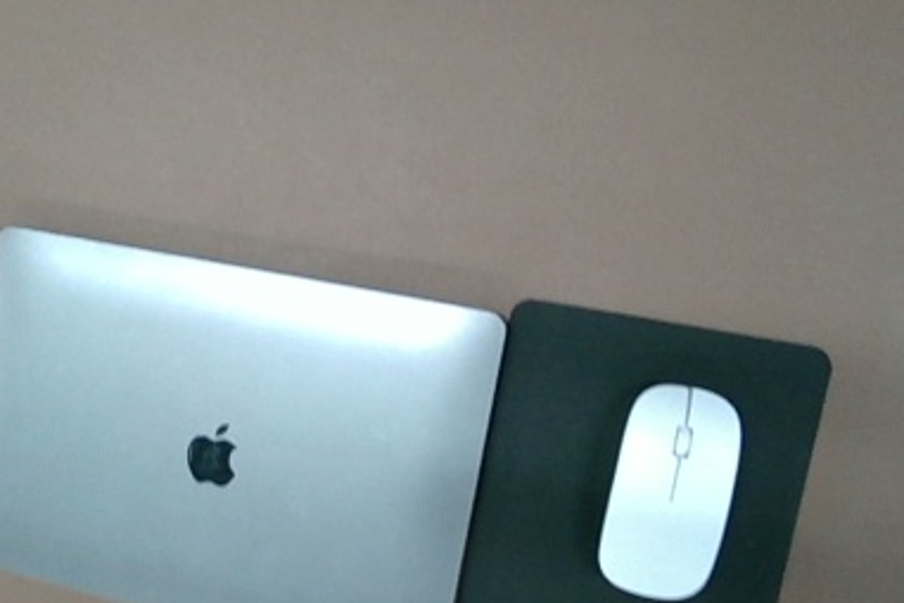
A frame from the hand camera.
(1) If a label said the mouse is shorter than the laptop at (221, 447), would the label be inaccurate?
a) no
b) yes
Solution: a
(2) If this photo were placed immediately to the left of another photo, would the mouse be closer to the join than to this photo's outer edge?
a) yes
b) no
Solution: a
(3) In image pixel coordinates, with x growing rightward, does the mouse have a larger x value than the laptop?
a) yes
b) no
Solution: a
(4) If a label said the mouse is shorter than the laptop, would the label be inaccurate?
a) no
b) yes
Solution: a
(5) Say someone nudges the laptop straight away from the middle of the picture. Would it slide left or right?
a) left
b) right
Solution: a
